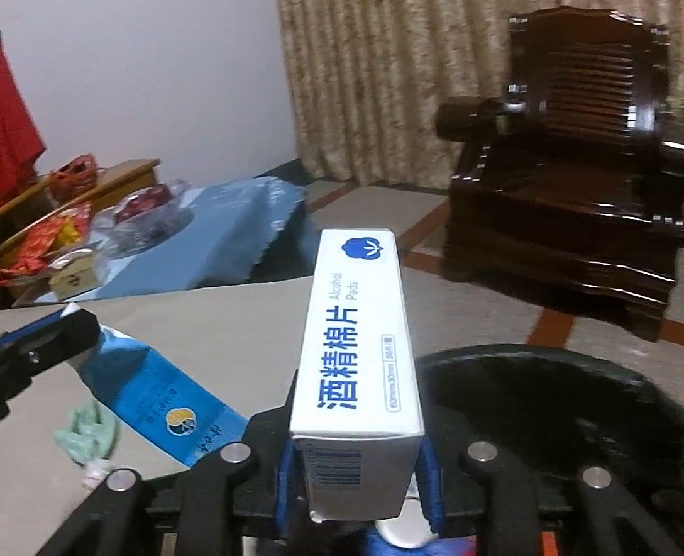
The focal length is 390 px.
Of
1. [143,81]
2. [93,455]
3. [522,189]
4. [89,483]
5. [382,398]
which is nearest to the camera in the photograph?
[382,398]

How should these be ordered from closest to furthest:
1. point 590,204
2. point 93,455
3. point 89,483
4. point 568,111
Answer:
1. point 89,483
2. point 93,455
3. point 590,204
4. point 568,111

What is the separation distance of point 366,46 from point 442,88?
528mm

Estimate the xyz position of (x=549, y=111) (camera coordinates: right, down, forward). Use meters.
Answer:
(0.846, -0.691, 1.317)

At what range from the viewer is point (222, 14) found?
6.161 feet

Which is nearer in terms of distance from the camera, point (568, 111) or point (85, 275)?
point (85, 275)

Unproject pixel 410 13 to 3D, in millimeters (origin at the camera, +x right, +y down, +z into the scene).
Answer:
(351, -1412, 1690)

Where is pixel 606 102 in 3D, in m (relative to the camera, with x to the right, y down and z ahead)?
(1.038, -0.699, 1.148)

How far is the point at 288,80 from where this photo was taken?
2404 millimetres

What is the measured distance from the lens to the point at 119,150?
1.69m

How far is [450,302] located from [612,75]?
1.14 meters

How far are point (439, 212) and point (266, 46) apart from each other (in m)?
1.59

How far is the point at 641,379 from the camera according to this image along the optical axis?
0.834 feet

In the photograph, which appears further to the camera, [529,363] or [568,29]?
[568,29]

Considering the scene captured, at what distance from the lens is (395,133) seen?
214.1cm

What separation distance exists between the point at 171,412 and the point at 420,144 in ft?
7.04

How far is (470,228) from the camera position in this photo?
3.955 feet

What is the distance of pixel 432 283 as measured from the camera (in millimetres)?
1367

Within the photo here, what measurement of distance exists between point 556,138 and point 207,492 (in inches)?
65.68

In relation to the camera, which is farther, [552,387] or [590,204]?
[590,204]

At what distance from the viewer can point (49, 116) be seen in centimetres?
133.2

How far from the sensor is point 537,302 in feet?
3.82

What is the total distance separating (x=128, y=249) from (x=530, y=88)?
5.108 feet
